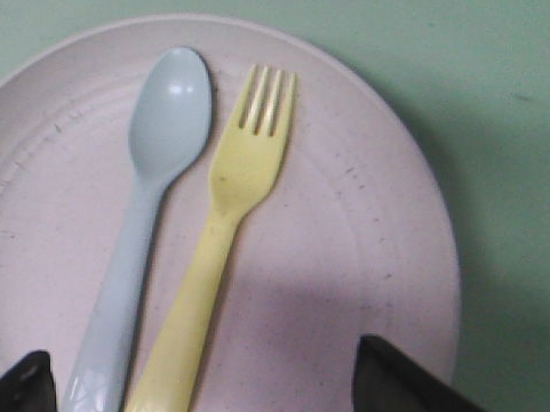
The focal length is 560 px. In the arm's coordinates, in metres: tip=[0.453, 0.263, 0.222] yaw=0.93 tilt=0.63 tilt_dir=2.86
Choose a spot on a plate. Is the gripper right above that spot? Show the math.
Plate: at (345, 256)
Where the gripper would land: (276, 375)
Gap right in the picture ≈ 0.028 m
Gap up in the picture ≈ 0.043 m
Picture right, in the arm's axes = (cos(yaw), sin(yaw)) = (cos(0.93), sin(0.93)) = (0.598, 0.802)
Picture up, in the arm's axes = (-sin(yaw), cos(yaw)) = (-0.802, 0.598)
Move = gap right × picture right + gap up × picture up = 0.028 × (0.598, 0.802) + 0.043 × (-0.802, 0.598) = (-0.018, 0.048) m
Goal = tip + move = (0.453, 0.263) + (-0.018, 0.048) = (0.435, 0.311) m
Distance to move = √((-0.018)² + 0.048²) = 0.051 m
Lined up (within 0.02 m)? 0.051 ≥ 0.02, so no
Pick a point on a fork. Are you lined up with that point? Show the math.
Fork: at (249, 154)
Where the gripper would land: (276, 375)
Gap right in the picture ≈ -0.005 m
Gap up in the picture ≈ 0.081 m
Picture right, in the arm's axes = (cos(yaw), sin(yaw)) = (cos(0.93), sin(0.93)) = (0.598, 0.802)
Picture up, in the arm's axes = (-sin(yaw), cos(yaw)) = (-0.802, 0.598)
Move = gap right × picture right + gap up × picture up = -0.005 × (0.598, 0.802) + 0.081 × (-0.802, 0.598) = (-0.068, 0.044) m
Goal = tip + move = (0.453, 0.263) + (-0.068, 0.044) = (0.385, 0.307) m
Distance to move = √((-0.068)² + 0.044²) = 0.081 m
Lined up (within 0.02 m)? 0.081 ≥ 0.02, so no
